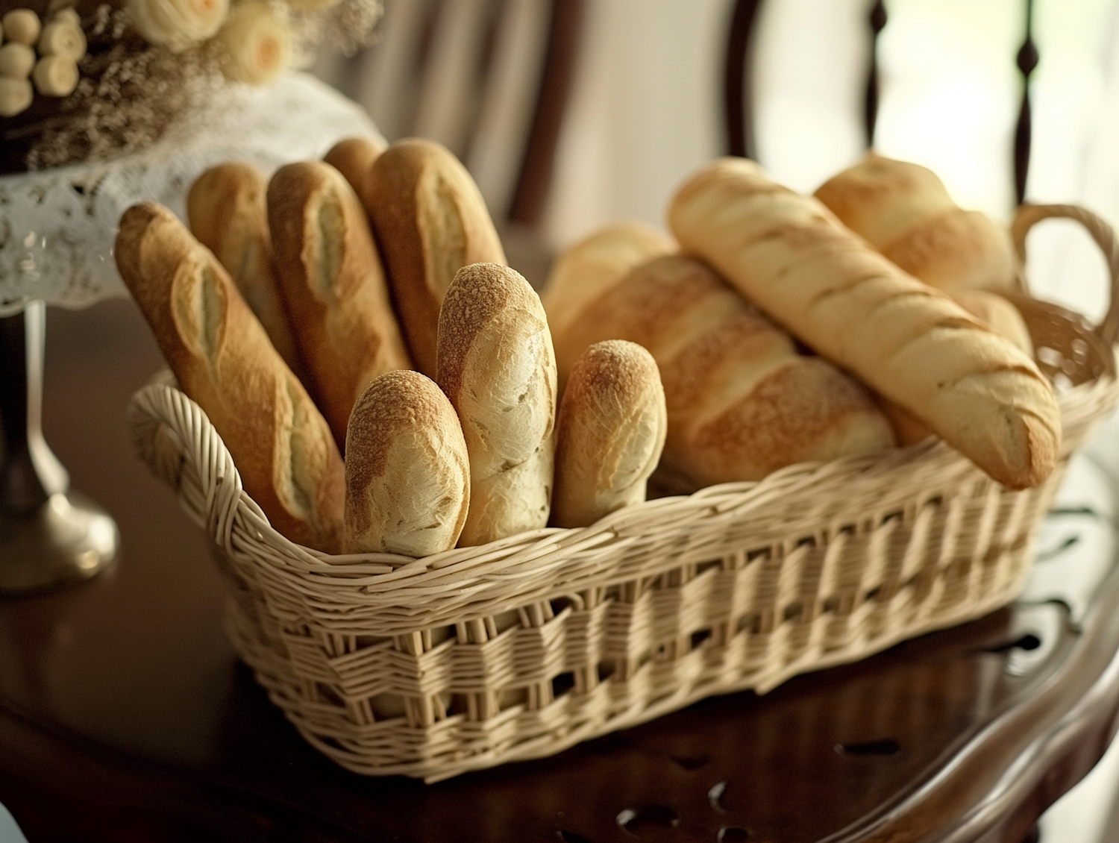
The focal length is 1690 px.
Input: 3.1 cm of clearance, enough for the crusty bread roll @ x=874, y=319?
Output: no
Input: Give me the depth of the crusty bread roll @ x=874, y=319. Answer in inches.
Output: about 38.9 in
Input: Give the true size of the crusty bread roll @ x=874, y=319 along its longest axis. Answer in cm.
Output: about 27.0 cm
